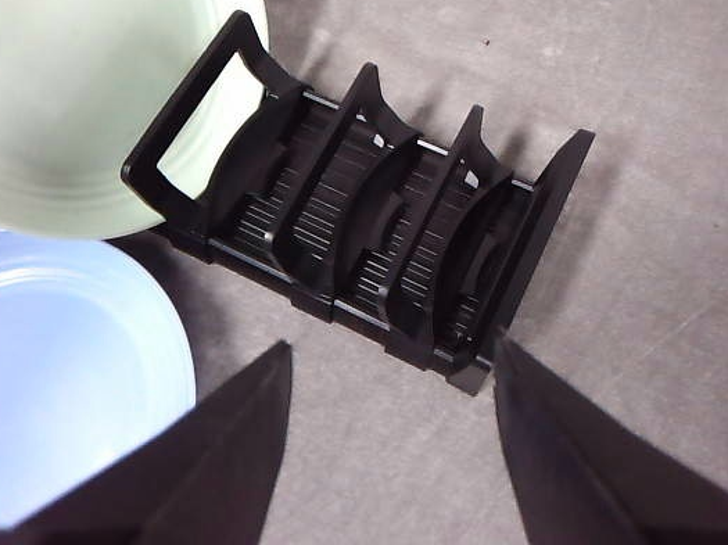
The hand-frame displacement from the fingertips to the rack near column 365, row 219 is 1.3 centimeters to the left, 5.2 centimeters down and 20.2 centimeters forward.
